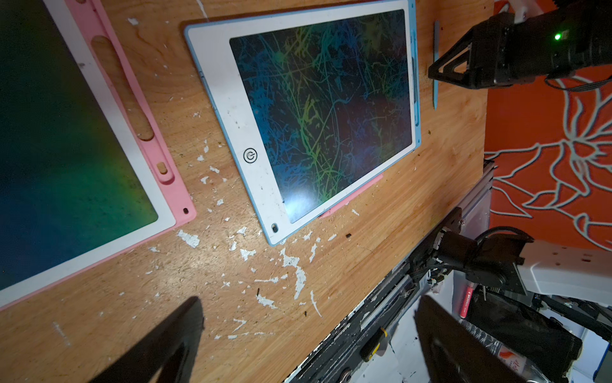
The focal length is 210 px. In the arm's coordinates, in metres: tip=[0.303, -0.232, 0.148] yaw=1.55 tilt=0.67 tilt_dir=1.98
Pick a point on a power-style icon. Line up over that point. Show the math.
Power-style icon: pixel (249, 156)
Going straight down, the gripper lands at: (227, 220)
Gap right in the picture ~ 0.023 m
Gap up in the picture ~ 0.053 m
Picture right, in the arm's axes = (cos(yaw), sin(yaw)) = (cos(1.55), sin(1.55)) = (0.021, 1.000)
Picture up, in the arm's axes = (-sin(yaw), cos(yaw)) = (-1.000, 0.021)
Move = gap right * picture right + gap up * picture up = 0.023 * (0.021, 1.000) + 0.053 * (-1.000, 0.021) = (-0.053, 0.024) m
Target = tip + move = (0.303, -0.232) + (-0.053, 0.024) = (0.250, -0.208) m
Length of the move = sqrt((-0.053)**2 + 0.024**2) = 0.058 m
Lined up before the move (within 0.02 m)? 0.058 >= 0.02, so no
